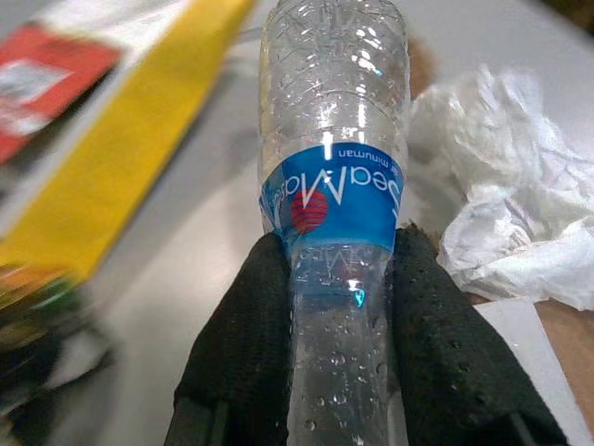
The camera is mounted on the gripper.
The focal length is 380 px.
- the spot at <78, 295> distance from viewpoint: 4.7 inches
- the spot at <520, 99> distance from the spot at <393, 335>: 4.2 inches
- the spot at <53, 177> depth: 4.9 inches
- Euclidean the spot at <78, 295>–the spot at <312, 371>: 3.4 inches
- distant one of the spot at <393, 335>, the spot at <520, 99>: the spot at <520, 99>
